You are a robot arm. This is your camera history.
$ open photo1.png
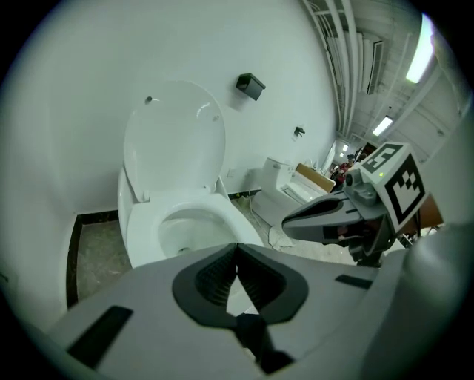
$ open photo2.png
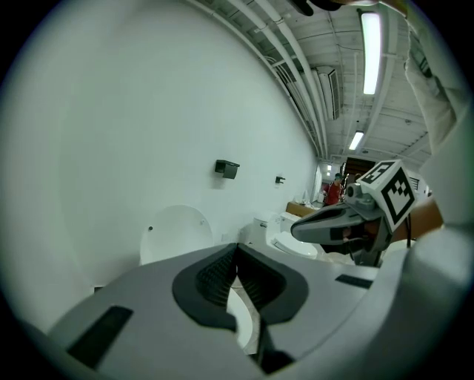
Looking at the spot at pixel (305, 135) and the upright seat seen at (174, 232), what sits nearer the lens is the upright seat seen at (174, 232).
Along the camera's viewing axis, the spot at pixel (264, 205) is 1550 millimeters out.
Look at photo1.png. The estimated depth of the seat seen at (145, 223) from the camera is 240 millimeters.
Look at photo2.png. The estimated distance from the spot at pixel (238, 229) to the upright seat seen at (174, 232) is 910 millimeters.
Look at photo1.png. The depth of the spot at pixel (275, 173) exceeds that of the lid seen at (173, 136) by 652 millimeters.
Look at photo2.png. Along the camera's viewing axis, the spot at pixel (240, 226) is 1270 millimeters out.
